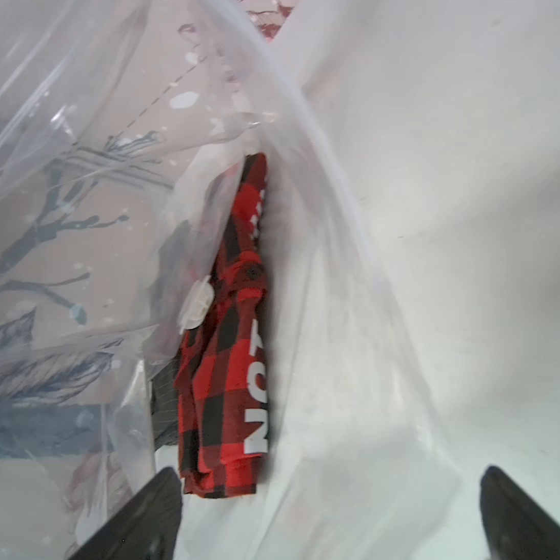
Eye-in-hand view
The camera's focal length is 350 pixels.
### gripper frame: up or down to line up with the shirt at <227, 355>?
Down

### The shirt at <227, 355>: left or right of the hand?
Left

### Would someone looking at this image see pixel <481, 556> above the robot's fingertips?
No

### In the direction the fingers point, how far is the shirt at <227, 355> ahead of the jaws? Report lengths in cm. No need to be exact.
18 centimeters

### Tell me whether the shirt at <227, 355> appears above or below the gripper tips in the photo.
Above

